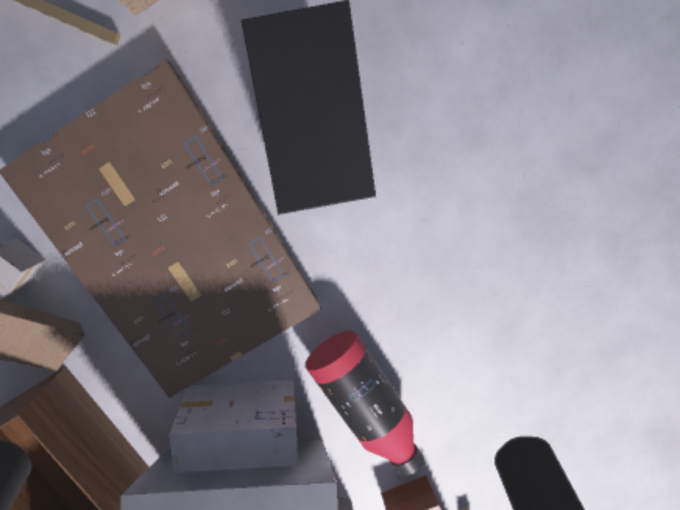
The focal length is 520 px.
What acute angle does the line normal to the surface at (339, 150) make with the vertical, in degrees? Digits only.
0
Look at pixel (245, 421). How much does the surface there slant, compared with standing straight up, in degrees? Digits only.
1
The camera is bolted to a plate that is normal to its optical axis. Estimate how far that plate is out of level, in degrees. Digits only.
14
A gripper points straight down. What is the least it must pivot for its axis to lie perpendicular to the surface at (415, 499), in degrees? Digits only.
90
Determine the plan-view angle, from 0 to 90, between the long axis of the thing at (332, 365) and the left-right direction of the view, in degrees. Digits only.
57
